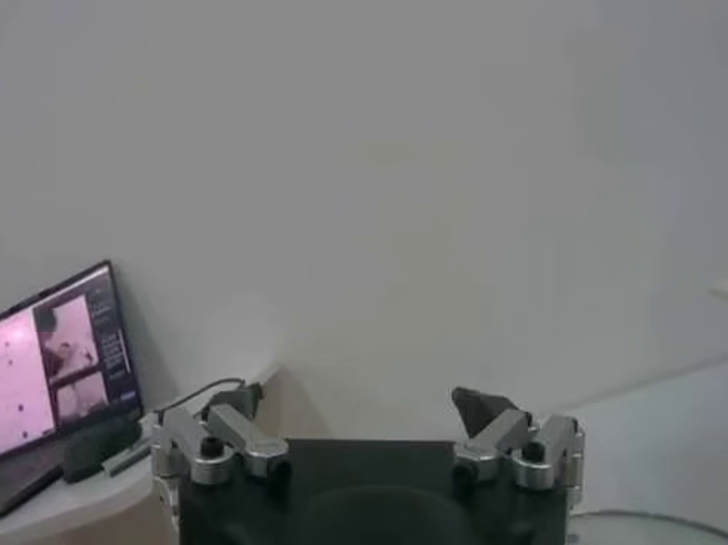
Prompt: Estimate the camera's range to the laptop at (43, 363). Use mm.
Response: 710 mm

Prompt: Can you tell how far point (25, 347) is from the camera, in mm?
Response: 724 mm

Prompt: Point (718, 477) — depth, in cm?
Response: 39.7 cm

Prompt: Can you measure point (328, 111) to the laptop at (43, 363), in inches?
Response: 22.2 in

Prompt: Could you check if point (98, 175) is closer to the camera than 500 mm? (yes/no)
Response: No

